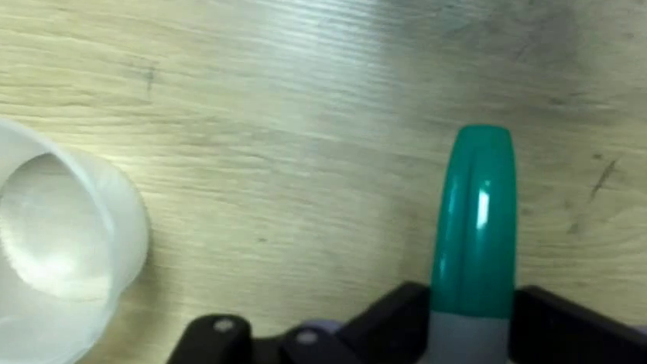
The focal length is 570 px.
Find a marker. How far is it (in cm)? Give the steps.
Position in the image: (478, 211)
Edges: (432, 271), (514, 277)
Span in the image = √((514 - 432)² + (277 - 271)²) = 82 px
True span ≈ 2.1 cm
Distance from the camera = focal length × true span / span in the image = 570 × 2.1 / 82 = 14.6 cm
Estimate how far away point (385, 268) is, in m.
0.30
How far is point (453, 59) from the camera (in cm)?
28.4
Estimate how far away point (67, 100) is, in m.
0.29
